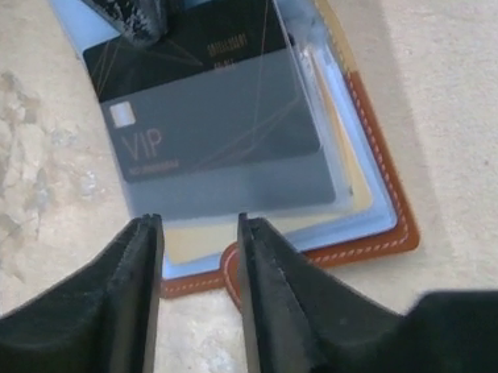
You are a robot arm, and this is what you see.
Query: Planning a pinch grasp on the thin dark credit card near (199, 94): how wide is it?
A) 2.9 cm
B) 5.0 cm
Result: B
